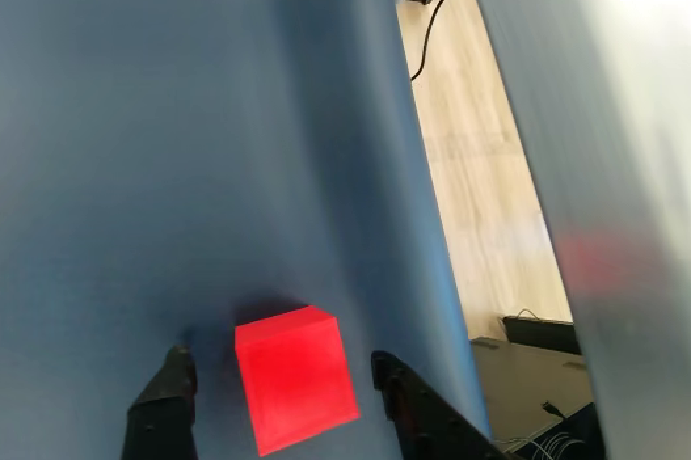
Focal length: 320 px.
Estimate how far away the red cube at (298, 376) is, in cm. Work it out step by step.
Real span ≈ 3.6 cm
Edge pixels: (246, 390), (346, 365)
Span in the image = √((346 − 246)² + (390 − 365)²) = 103 px
Depth = focal length × real span ÷ span in the image = 320 × 3.6 ÷ 103 = 11.2 cm
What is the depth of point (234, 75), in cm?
14.5
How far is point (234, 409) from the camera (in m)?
0.135
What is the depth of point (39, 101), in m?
0.122
